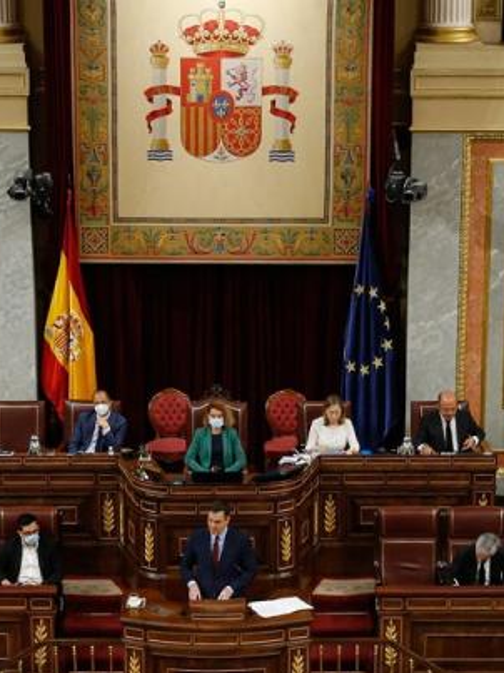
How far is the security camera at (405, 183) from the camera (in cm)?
1185.9
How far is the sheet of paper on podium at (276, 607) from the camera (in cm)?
899.2
